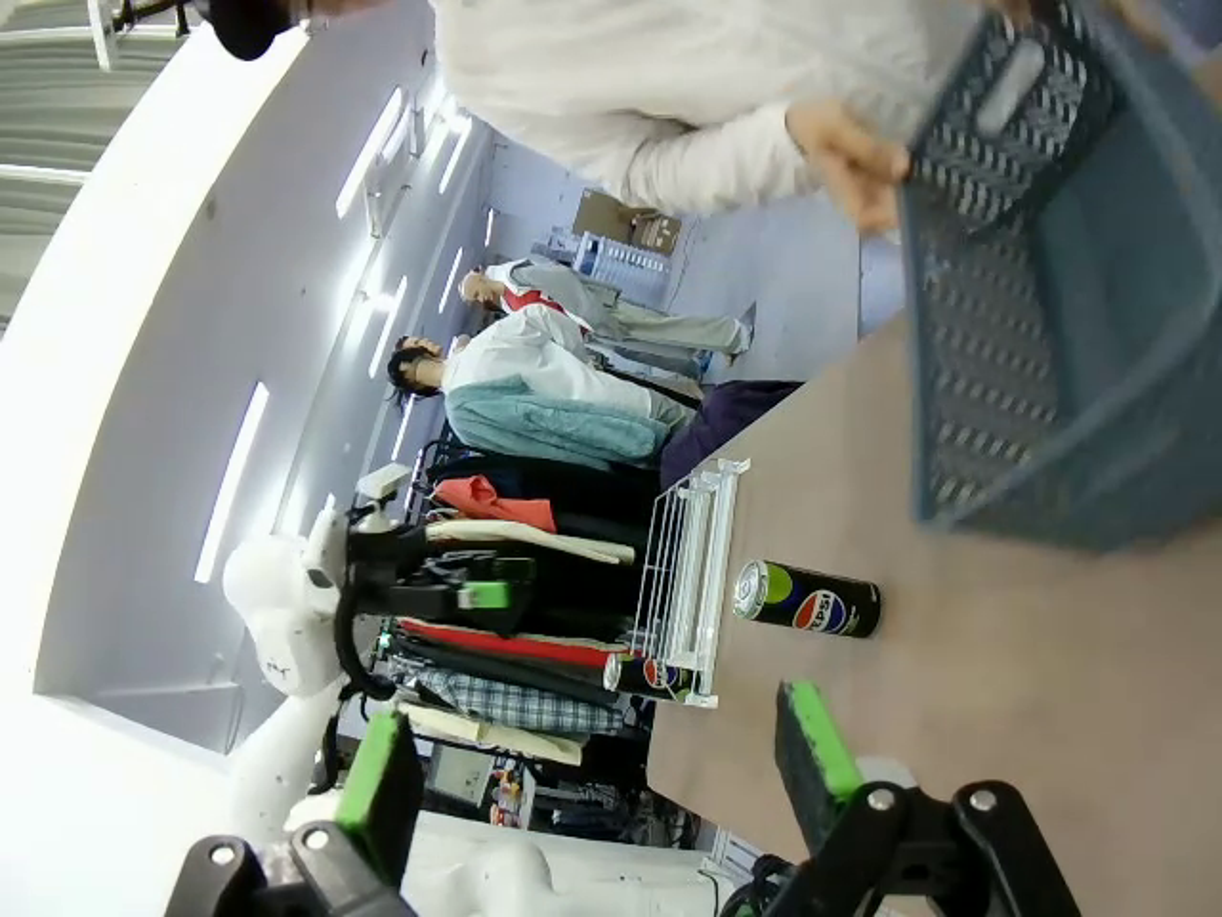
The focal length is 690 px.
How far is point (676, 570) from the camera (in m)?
1.23
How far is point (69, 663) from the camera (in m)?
2.08
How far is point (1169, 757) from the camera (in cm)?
27.7
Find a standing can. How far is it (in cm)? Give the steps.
Location: (812, 602)
Edge pixels: (802, 629), (813, 571)
Span in the image = sqrt((813 - 802)^2 + (629 - 571)^2) = 59 px
Actual span: about 5.4 cm
Depth = focal length * actual span / span in the image = 690 * 5.4 / 59 = 63.2 cm
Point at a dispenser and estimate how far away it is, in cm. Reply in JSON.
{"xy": [688, 554], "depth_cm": 116.7}
